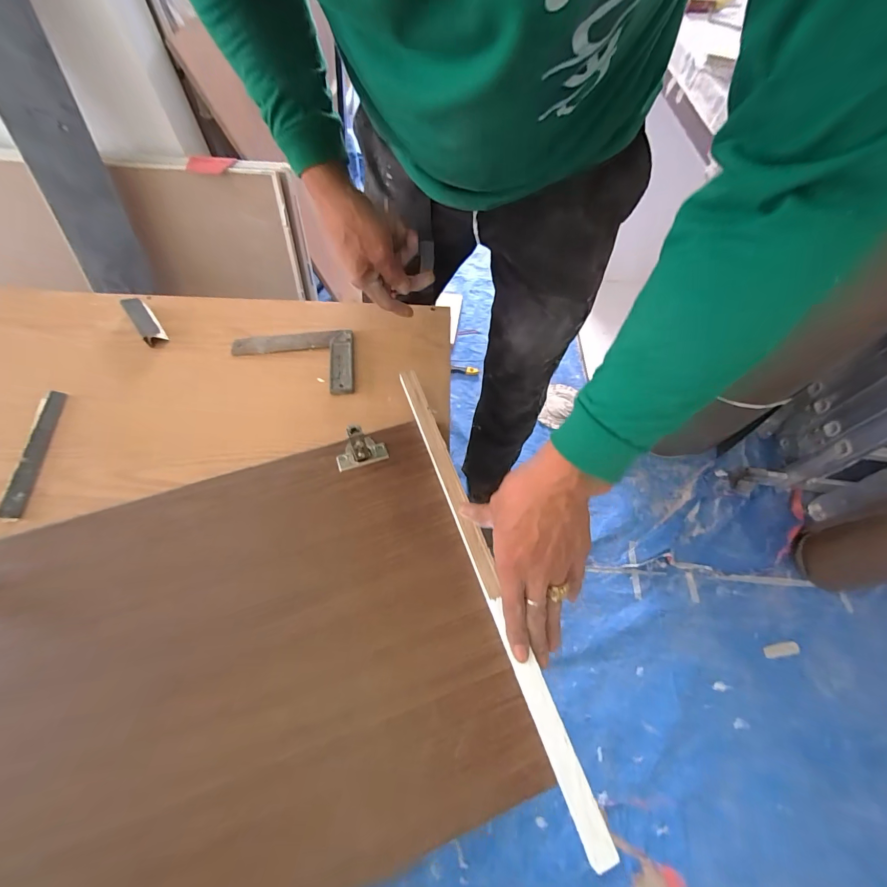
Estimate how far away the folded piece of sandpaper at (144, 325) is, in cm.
61.1
